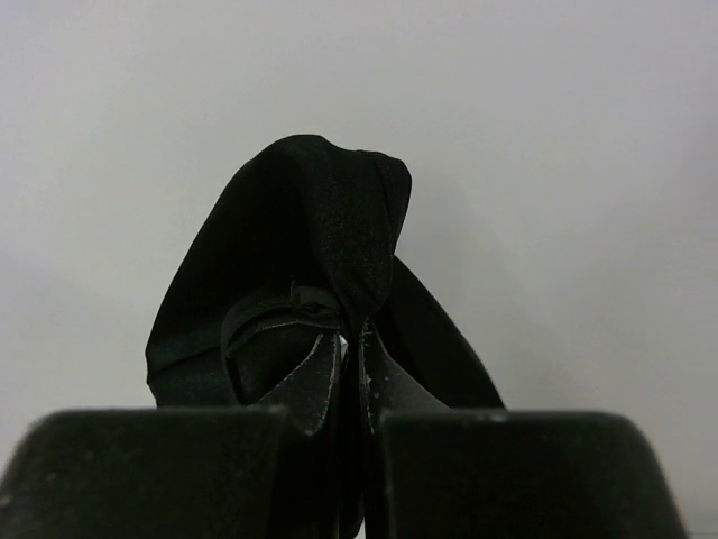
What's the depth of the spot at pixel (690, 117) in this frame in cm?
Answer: 22.8 centimeters.
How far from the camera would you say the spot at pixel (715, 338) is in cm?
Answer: 27.3 centimeters.
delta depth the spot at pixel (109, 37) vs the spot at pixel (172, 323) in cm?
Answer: 6.6 centimeters.
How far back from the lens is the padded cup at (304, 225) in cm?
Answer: 15.2 centimeters.
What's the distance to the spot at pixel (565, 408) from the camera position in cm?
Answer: 31.9 centimeters.
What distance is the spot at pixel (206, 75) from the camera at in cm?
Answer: 24.8 centimeters.
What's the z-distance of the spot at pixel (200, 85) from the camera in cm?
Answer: 25.0 centimeters.
